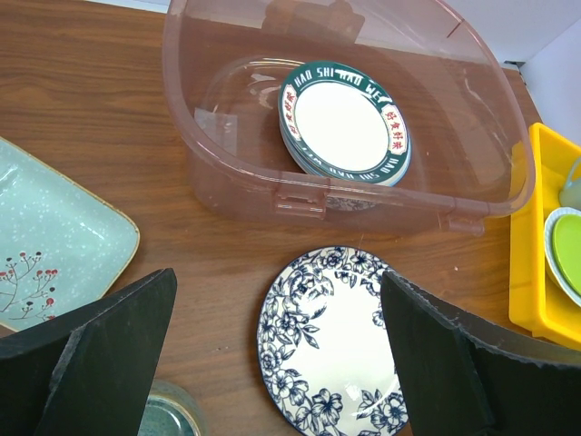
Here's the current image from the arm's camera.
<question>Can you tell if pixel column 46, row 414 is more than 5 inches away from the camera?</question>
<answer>no</answer>
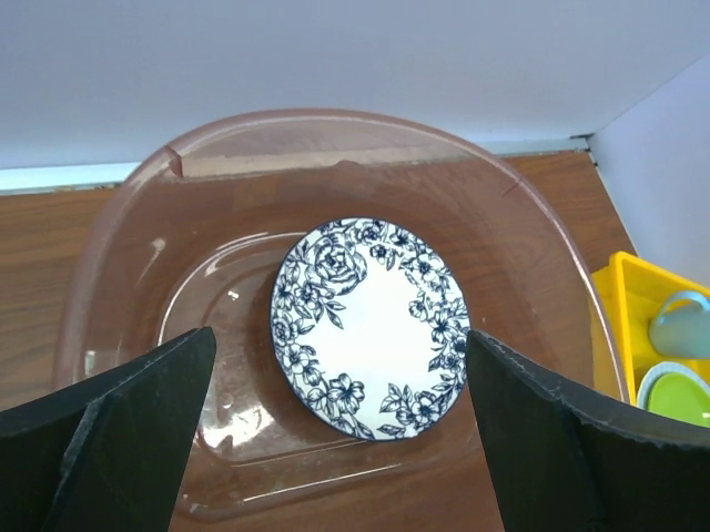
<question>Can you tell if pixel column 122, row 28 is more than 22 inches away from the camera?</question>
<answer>no</answer>
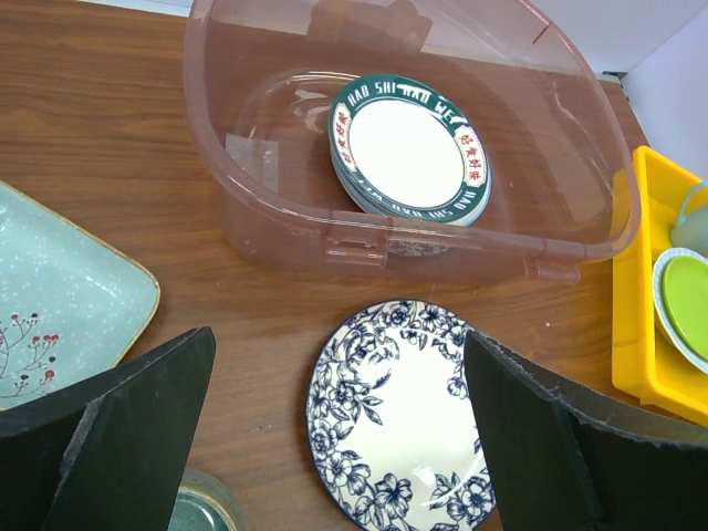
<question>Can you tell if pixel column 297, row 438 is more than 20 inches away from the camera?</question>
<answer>no</answer>
